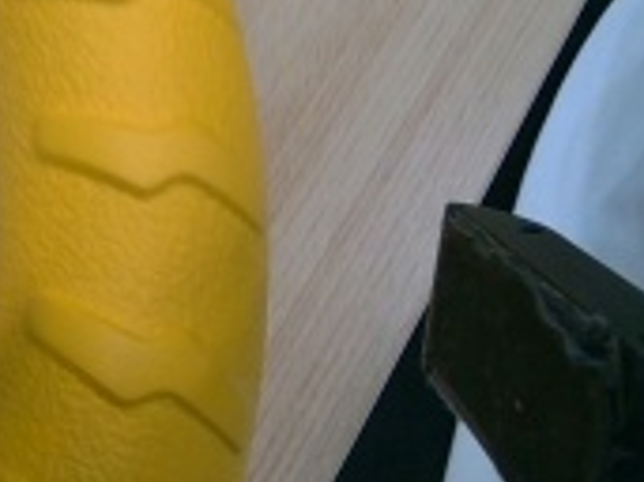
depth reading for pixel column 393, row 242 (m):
0.17
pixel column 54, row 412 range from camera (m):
0.10
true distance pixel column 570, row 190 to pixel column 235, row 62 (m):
0.16
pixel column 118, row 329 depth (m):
0.10
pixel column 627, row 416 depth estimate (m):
0.08
